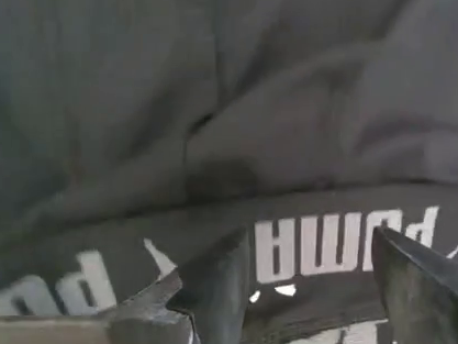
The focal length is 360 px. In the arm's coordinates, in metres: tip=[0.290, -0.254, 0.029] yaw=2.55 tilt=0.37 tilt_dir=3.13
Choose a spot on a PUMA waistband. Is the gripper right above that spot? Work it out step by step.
PUMA waistband: pixel (341, 245)
Spot straight below the gripper: (280, 221)
Offset right in the image ≈ 0.025 m
Offset up in the image ≈ -0.011 m
Image right, in the arm's axes = (cos(yaw), sin(yaw)) = (cos(2.55), sin(2.55)) = (-0.830, 0.558)
Image up, in the arm's axes = (-sin(yaw), cos(yaw)) = (-0.558, -0.830)
Move = offset right * image right + offset up * image up = 0.025 * (-0.830, 0.558) + (-0.011) * (-0.558, -0.830) = (-0.015, 0.023) m
Target = tip + move = (0.290, -0.254) + (-0.015, 0.023) = (0.275, -0.231) m
Distance to move = sqrt((-0.015)^2 + 0.023^2) = 0.027 m
Lined up (within 0.02 m)? 0.027 >= 0.02, so no
